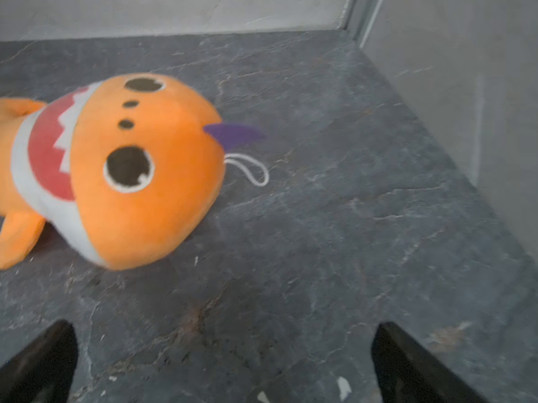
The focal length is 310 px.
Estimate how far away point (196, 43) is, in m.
0.400
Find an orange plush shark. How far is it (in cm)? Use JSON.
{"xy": [104, 163], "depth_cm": 15.2}
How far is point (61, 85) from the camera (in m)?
0.330
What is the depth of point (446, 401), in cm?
6.4
